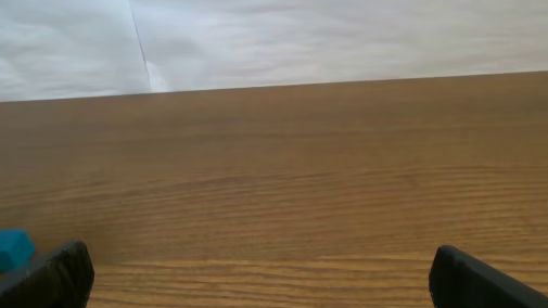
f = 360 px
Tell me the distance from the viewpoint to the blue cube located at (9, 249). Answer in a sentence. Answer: That's 309 millimeters.
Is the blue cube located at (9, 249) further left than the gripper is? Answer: Yes
